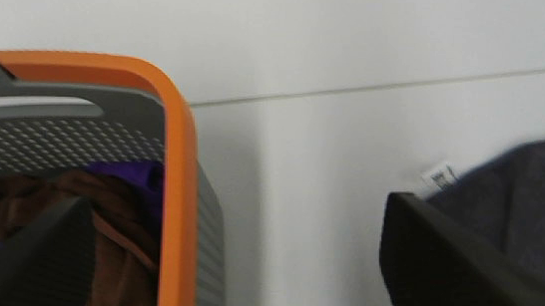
Q: The basket at pixel <122, 112> on the left side of the tool?
A: Yes.
Q: Distance and direction, both horizontal and vertical, from the gripper's aim to the brown towel at pixel <122, 302>?
A: 69 mm to the left, 154 mm down.
Q: How far is the basket at pixel <122, 112> from me, looking through this camera?
A: About 313 mm.
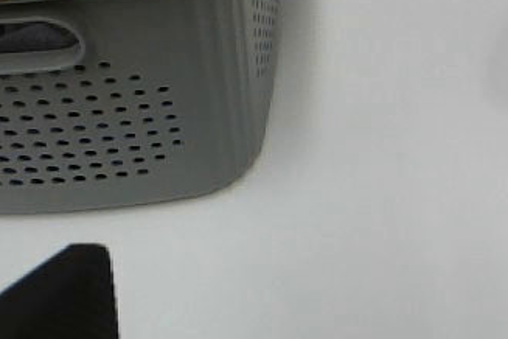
Q: The basket at pixel <148, 112> on the left side of the tool?
A: Yes.
Q: How far is the basket at pixel <148, 112> from me, looking through this camera?
A: About 355 mm.
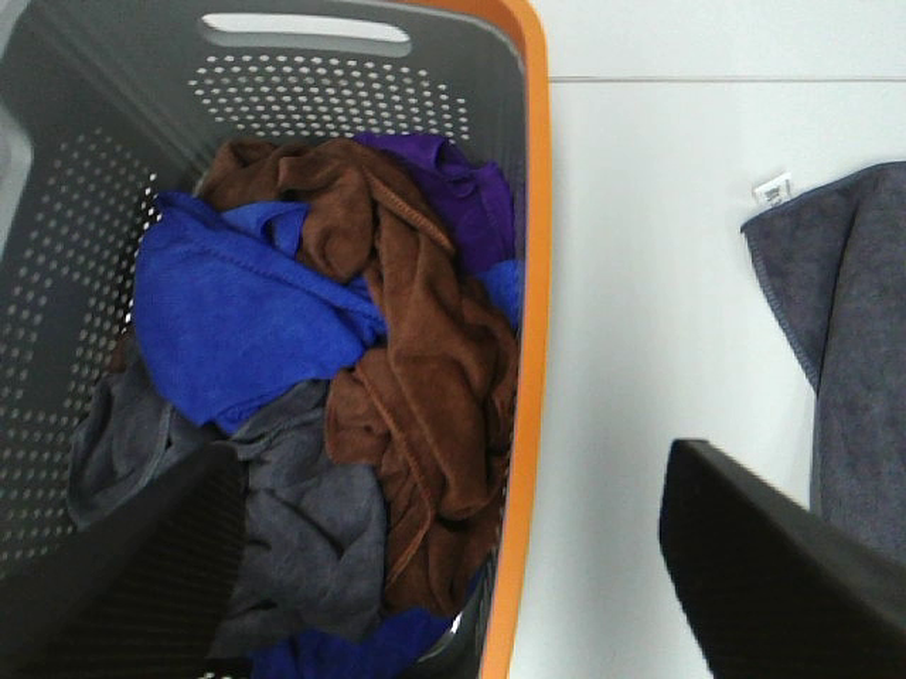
Q: The grey towel at pixel <828, 251> on the left side of the tool?
A: No.
Q: How far is the basket at pixel <123, 92> from me, looking through this camera?
A: About 406 mm.
